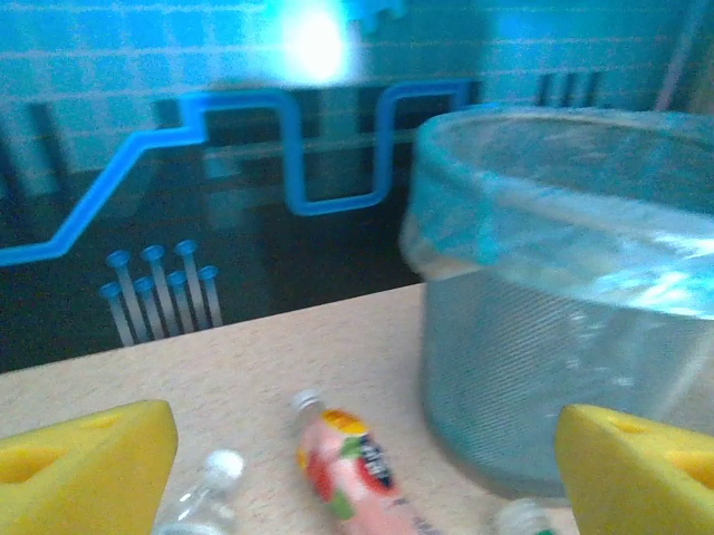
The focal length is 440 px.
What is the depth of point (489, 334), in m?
0.304
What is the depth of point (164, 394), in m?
0.482
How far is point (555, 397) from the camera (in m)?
0.299
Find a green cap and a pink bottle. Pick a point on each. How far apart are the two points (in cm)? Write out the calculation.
Green cap: pixel (519, 518), depth ~ 33.3 cm
Pink bottle: pixel (351, 474), depth ~ 34.0 cm
Difference in the image plane ~ 13.4 cm
Depth difference = 34.0 - 33.3 = 0.7 cm
Total distance = sqrt(difference in the image plane**2 + depth difference**2) = sqrt(13.4**2 + 0.7**2) = 13.4 cm
